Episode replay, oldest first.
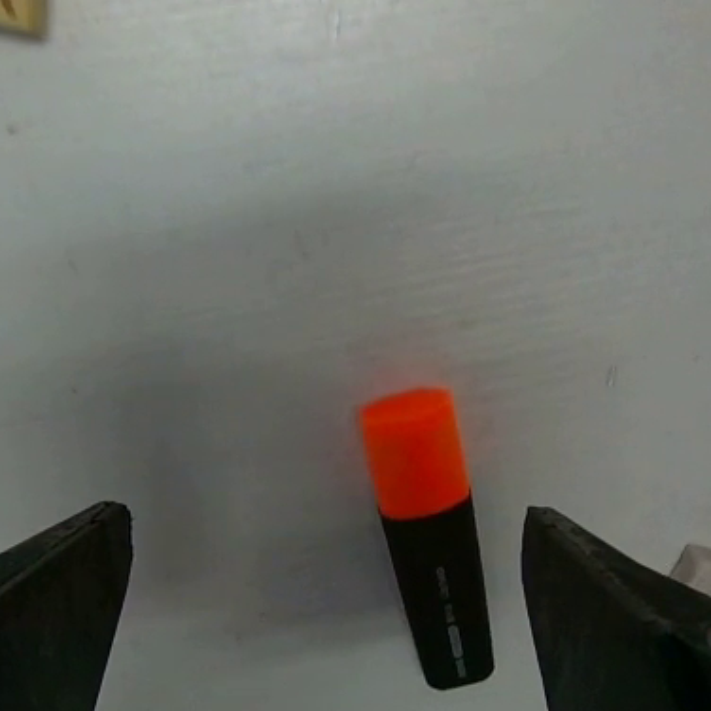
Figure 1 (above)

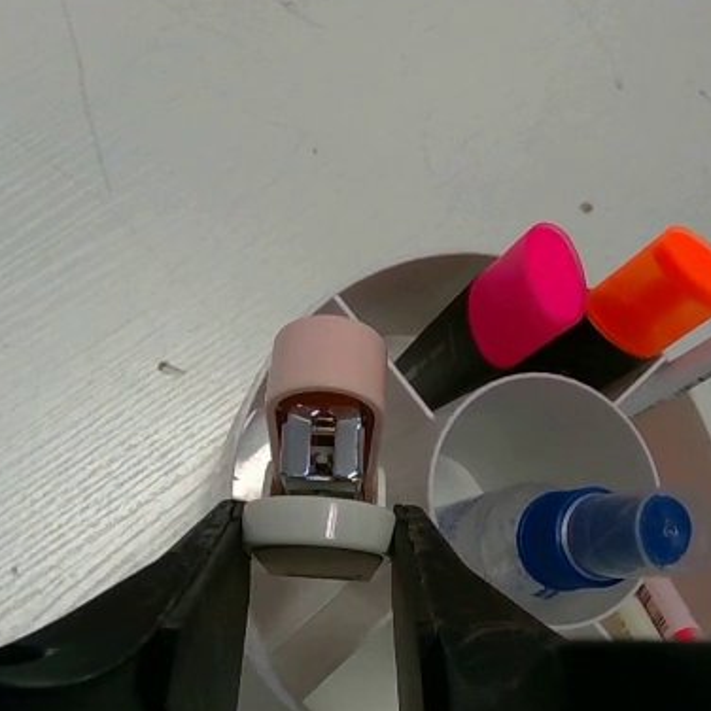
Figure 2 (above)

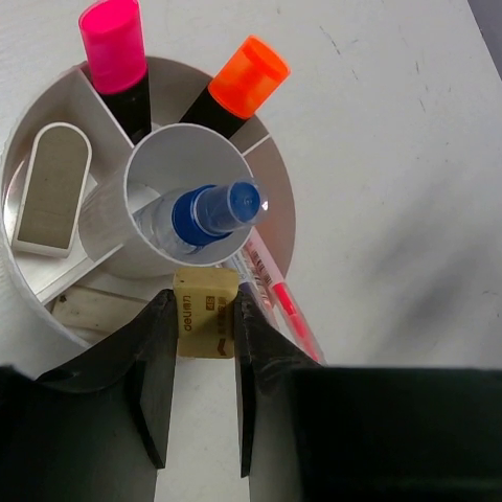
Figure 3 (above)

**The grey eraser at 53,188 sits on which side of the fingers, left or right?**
Left.

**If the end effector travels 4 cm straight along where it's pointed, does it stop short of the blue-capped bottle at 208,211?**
Nope.

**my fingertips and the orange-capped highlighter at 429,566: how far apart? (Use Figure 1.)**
Approximately 8.2 cm.

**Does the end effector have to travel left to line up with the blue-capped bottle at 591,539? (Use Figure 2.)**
Nope.

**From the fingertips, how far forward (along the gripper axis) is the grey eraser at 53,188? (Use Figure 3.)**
Approximately 6.8 cm.

